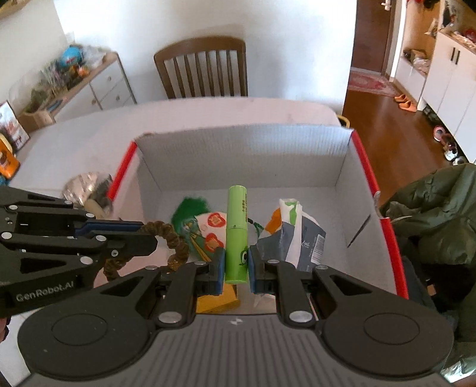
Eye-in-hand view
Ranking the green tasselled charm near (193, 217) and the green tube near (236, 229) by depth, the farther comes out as the green tasselled charm.
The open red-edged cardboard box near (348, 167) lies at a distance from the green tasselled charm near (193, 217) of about 20 centimeters.
